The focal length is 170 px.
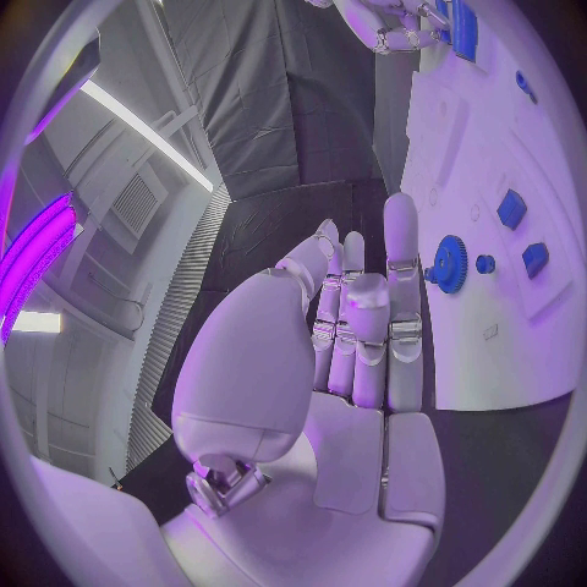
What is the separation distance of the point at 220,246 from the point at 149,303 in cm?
131.7

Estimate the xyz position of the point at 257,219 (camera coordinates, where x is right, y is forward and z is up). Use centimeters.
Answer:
(-31.1, 124.8, 46.7)

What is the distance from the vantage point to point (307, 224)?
102.1 cm

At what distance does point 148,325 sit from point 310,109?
2.29 m

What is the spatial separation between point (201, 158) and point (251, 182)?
1.89m

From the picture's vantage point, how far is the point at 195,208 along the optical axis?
6.690ft

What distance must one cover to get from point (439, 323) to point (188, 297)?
5.409 ft

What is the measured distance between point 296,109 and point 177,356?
1.53 m

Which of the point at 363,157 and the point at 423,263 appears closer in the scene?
the point at 423,263

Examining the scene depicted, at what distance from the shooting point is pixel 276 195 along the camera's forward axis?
1.28 m

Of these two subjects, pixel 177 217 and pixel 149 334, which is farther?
pixel 177 217

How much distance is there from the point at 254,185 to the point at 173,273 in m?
1.30

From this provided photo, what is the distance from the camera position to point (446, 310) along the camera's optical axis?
0.17 meters

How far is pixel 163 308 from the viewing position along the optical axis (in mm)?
1478

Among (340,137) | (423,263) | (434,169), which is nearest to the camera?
(434,169)

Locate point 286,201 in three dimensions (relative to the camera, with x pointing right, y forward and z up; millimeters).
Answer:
(-78, 1199, 562)

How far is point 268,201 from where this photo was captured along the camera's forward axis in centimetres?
128.9

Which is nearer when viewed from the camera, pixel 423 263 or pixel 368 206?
pixel 423 263

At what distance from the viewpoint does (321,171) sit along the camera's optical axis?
108.7 cm

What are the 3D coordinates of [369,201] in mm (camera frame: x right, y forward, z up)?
(445, 913, 453)

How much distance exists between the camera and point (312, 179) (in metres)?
1.16

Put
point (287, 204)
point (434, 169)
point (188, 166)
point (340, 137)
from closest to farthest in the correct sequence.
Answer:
point (434, 169), point (340, 137), point (287, 204), point (188, 166)

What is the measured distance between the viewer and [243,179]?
1.30 m
